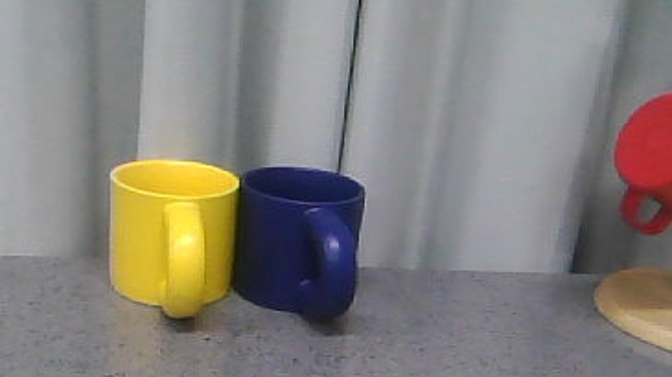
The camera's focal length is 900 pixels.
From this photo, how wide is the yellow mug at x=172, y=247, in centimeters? Somewhere near 8.3 cm.
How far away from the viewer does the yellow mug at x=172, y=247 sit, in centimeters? 56.0 cm or so.
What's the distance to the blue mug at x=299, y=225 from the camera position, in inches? Somewhere near 23.3 in.
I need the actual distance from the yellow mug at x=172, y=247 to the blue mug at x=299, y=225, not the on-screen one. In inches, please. They're about 3.4 in apart.
